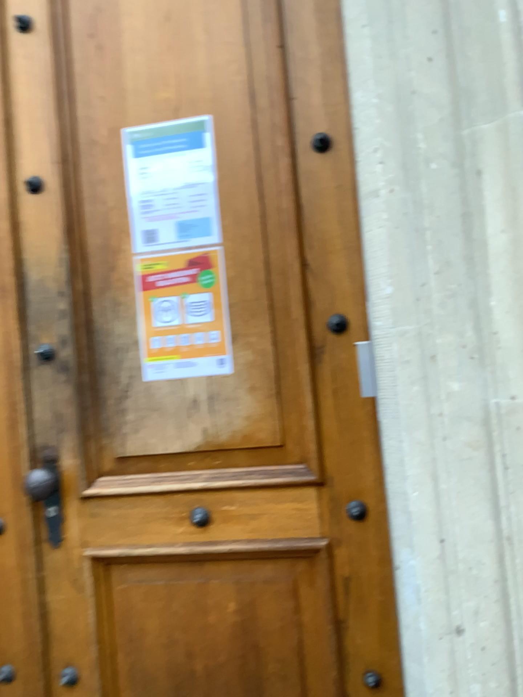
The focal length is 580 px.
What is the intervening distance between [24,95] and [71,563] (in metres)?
1.15

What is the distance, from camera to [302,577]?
1.29 m

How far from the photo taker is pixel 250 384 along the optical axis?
1.32 meters

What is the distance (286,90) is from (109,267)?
0.59 meters

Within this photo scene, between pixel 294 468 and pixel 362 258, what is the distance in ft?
1.85

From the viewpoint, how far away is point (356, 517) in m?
1.25

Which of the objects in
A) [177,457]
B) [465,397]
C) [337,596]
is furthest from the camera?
[177,457]

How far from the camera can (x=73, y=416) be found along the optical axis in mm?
1388

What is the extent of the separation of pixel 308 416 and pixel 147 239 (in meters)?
0.56

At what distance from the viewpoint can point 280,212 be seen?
1.31m

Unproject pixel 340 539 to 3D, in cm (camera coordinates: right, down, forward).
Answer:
(18, 43, 126)

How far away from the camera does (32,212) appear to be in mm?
1411

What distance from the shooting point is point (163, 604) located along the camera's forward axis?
1344mm

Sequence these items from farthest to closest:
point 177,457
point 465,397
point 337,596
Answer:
point 177,457 > point 337,596 > point 465,397

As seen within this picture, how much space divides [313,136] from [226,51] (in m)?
0.30

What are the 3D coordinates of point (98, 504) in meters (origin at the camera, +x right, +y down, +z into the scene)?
(-0.38, 0.39, 1.37)

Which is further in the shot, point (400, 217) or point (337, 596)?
point (337, 596)

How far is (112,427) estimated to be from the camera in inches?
54.2

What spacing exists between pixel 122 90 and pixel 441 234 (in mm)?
927

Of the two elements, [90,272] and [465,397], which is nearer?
[465,397]

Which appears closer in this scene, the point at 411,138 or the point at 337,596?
the point at 411,138

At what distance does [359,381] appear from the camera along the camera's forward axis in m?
1.01

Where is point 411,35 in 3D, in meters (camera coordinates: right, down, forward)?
(0.23, -0.47, 0.89)
